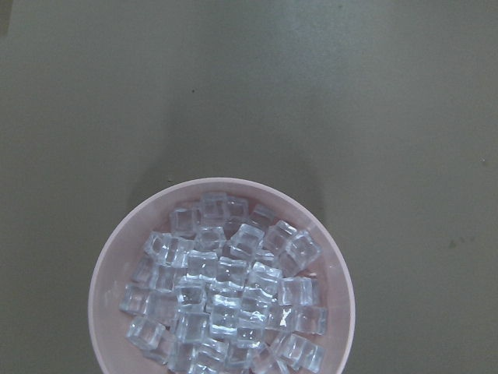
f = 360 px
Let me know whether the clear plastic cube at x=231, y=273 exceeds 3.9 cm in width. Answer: nope
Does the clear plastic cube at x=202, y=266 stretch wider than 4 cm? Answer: nope
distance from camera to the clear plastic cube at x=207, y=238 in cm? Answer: 31
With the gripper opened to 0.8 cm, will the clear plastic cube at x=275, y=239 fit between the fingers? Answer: nope
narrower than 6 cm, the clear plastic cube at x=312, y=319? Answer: yep
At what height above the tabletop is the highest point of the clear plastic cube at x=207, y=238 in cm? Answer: 6
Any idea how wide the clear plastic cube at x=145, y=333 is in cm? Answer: 3
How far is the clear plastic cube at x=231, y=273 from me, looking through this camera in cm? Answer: 30
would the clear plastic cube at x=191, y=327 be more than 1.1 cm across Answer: yep
